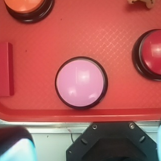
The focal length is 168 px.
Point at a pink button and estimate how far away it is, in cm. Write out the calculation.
Location: (81, 82)
Edges: (55, 83), (107, 83)
Size in the image = 107 - 55 = 52 px
True size ≈ 8.0 cm
Depth = focal length · true size / size in the image = 168 · 8.0 / 52 = 25.8 cm
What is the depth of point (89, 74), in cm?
25.3
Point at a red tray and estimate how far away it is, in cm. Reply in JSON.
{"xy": [97, 8], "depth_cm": 29.4}
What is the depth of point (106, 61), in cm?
28.9
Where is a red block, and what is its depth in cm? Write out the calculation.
Location: (3, 69)
Edges: (2, 42), (3, 95)
Size in the image = √((3 - 2)² + (95 - 42)²) = 53 px
True size ≈ 9.0 cm
Depth = focal length · true size / size in the image = 168 · 9.0 / 53 = 28.5 cm
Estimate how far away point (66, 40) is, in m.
0.290
